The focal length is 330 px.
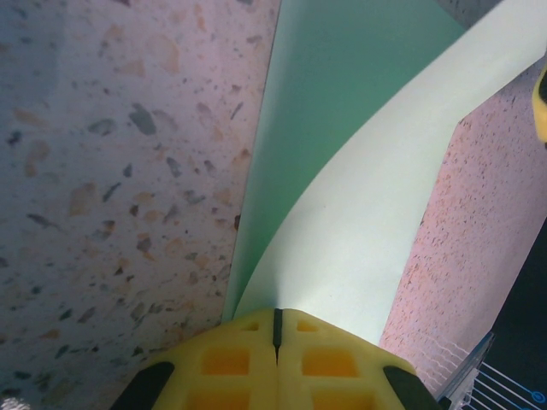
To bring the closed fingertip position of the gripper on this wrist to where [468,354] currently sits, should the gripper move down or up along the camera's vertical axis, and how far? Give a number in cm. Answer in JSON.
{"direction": "down", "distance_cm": 17.0}

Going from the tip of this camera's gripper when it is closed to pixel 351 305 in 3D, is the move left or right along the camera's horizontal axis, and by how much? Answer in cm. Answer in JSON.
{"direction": "right", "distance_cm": 2.9}

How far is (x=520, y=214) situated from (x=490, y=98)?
22.1cm

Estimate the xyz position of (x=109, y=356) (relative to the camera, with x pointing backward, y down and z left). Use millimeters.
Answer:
(-62, 29, 31)

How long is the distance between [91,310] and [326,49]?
0.07 m

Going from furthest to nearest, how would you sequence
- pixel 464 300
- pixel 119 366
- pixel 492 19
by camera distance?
1. pixel 464 300
2. pixel 492 19
3. pixel 119 366

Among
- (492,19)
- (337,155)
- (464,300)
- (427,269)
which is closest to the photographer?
(337,155)

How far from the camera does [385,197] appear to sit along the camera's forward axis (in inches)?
4.47

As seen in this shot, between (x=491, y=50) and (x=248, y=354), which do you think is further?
(x=491, y=50)

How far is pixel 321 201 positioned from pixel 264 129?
3.0cm

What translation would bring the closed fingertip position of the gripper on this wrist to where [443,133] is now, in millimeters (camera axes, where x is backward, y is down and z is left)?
(-33, -61, -64)

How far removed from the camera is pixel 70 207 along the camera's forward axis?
0.05 metres

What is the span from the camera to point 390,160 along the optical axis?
10.6 centimetres

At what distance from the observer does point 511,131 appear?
0.19 meters

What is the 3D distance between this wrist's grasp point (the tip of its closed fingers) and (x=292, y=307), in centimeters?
0.9

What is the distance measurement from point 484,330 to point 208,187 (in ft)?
1.77

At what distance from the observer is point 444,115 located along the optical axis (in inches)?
4.78

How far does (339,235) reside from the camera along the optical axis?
10.3 centimetres

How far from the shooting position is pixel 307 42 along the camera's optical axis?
0.07 meters

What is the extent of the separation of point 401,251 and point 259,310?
0.260ft

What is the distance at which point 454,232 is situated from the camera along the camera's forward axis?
185 mm

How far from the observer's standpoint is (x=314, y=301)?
4.22 inches

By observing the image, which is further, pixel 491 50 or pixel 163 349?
pixel 491 50

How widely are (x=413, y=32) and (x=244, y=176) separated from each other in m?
0.06

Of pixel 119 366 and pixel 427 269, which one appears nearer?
pixel 119 366

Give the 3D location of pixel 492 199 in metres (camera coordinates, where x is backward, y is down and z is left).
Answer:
(-0.217, -0.003, -0.145)

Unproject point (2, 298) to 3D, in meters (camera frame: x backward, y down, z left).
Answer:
(-0.047, 0.013, 0.038)
